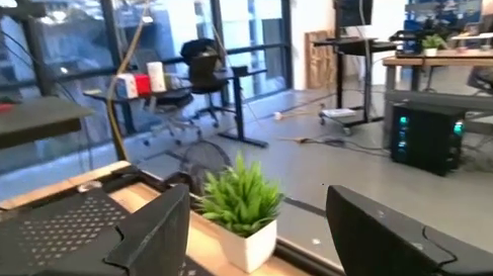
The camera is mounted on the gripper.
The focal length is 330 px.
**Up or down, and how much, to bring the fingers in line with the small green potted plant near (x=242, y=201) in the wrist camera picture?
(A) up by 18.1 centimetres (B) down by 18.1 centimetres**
B

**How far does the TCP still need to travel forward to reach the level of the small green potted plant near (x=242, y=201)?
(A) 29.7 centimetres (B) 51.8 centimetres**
A

